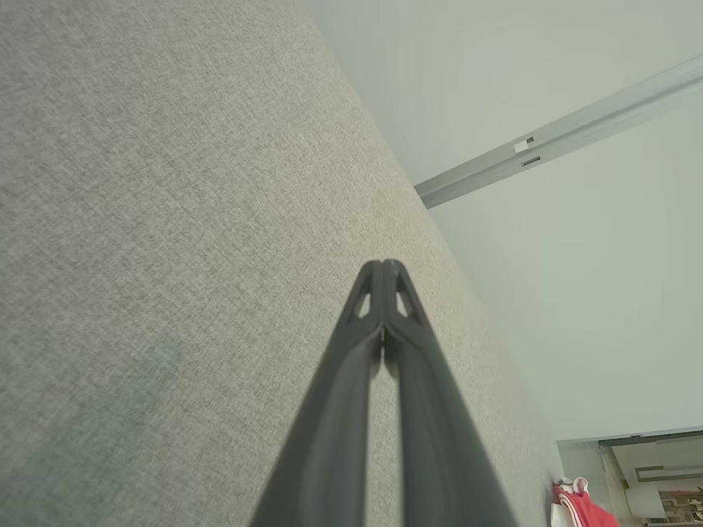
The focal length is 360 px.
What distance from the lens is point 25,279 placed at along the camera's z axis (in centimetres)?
11.3

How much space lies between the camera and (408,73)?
61.7cm

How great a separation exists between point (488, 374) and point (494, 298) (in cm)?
51.2

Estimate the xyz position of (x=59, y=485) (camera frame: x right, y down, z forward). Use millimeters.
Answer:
(-87, 66, 108)

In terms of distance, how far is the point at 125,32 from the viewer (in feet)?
0.528

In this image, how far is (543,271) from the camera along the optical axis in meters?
0.783

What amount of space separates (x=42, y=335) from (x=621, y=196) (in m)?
0.791

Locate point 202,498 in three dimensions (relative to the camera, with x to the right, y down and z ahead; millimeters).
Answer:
(-55, 88, 137)

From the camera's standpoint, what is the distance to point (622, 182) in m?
0.601

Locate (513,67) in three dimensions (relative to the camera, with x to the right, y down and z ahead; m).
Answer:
(0.273, -0.329, 0.564)

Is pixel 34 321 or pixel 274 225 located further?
pixel 274 225

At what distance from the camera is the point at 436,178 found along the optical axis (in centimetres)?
73.2

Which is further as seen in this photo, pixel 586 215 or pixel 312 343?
pixel 586 215

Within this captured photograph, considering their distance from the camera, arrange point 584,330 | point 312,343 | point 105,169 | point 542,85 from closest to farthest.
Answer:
point 105,169 → point 312,343 → point 542,85 → point 584,330

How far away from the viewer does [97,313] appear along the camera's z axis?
0.126m

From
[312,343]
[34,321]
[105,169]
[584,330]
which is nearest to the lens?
[34,321]

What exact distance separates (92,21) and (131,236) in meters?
0.097

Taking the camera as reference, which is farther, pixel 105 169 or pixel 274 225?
pixel 274 225

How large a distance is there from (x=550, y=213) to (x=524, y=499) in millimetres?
528

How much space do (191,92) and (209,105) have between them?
0.010 meters

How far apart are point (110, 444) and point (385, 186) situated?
281 mm

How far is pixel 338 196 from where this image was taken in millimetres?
262

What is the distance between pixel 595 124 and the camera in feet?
1.845
